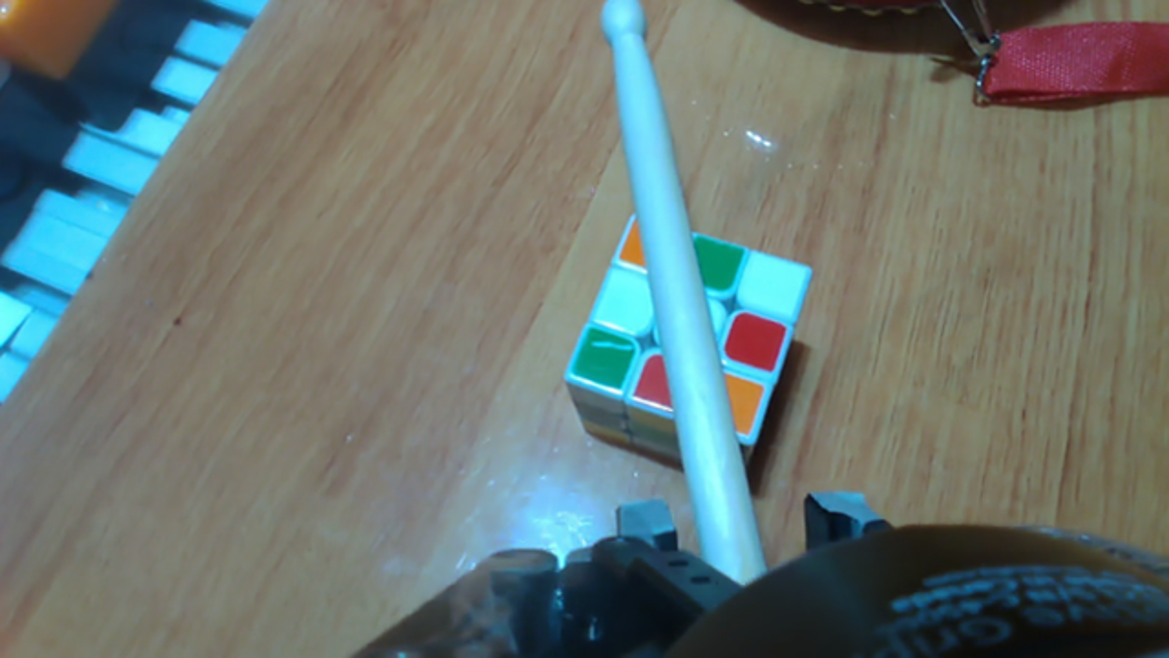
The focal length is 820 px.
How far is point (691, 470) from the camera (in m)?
0.193
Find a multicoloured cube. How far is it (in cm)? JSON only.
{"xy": [755, 342], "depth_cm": 22.6}
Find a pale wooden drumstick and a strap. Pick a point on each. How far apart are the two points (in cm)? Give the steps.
Pale wooden drumstick: pixel (667, 238), depth ≈ 22.7 cm
Strap: pixel (1078, 66), depth ≈ 30.0 cm
Difference in the image plane ≈ 17.0 cm
Depth difference = 30.0 − 22.7 = 7.3 cm
Straight-line distance = √(difference in the image plane² + depth difference²) = √(17.0² + 7.3²) = 18.5 cm
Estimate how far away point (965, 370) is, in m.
0.277
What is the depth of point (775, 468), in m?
0.270
